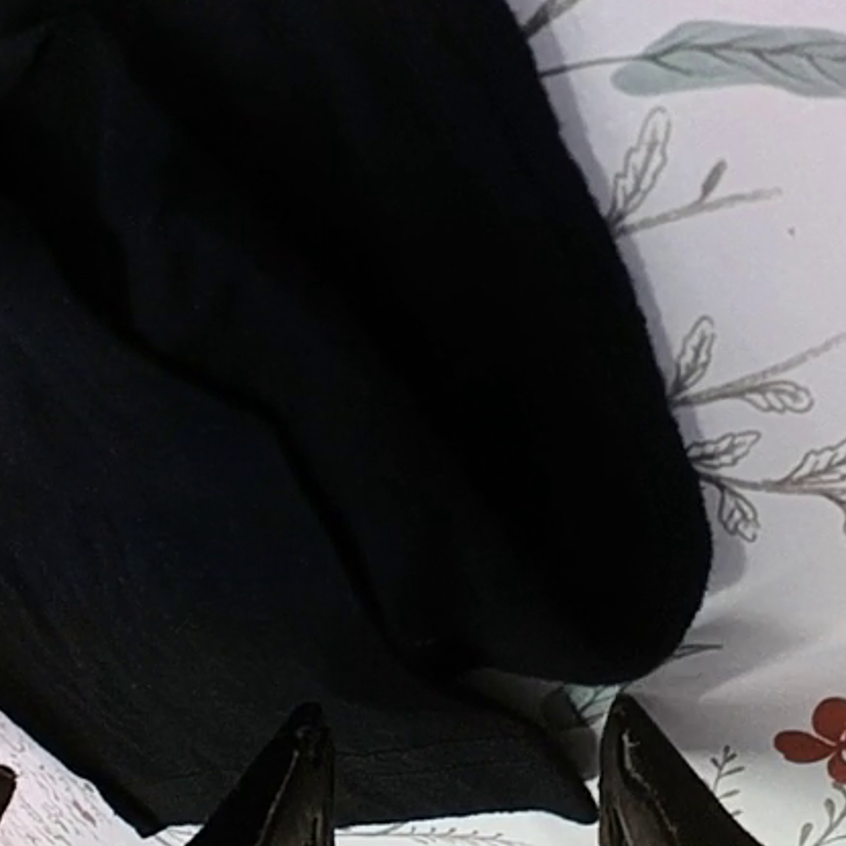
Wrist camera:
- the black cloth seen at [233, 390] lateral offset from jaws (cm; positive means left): 3.3
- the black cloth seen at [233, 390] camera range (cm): 9.4
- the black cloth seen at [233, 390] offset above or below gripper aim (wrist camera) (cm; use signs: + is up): 4.5
